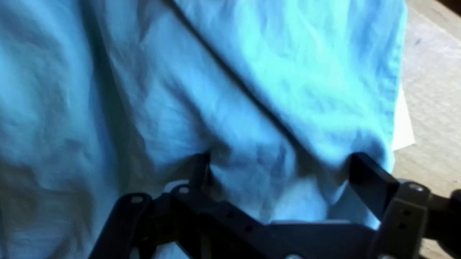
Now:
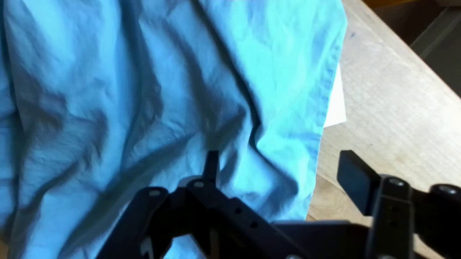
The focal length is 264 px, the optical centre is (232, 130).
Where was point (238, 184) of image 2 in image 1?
hidden
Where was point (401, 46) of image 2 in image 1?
out of view
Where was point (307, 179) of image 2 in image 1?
hidden
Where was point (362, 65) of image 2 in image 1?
[435, 79]
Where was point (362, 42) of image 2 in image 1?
[432, 50]
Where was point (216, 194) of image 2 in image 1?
on the gripper
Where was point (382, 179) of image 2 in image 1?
on the gripper
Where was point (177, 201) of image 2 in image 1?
on the gripper
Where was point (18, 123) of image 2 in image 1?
out of view
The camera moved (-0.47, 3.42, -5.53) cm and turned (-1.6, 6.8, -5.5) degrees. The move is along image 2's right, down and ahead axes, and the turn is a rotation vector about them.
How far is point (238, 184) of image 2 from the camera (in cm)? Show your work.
Same point in image 1: hidden, so can't triangulate
Estimated depth ≈ 23.5 cm
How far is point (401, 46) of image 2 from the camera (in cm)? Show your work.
Same point in image 1: out of view, so can't triangulate
Estimated depth ≈ 24.4 cm
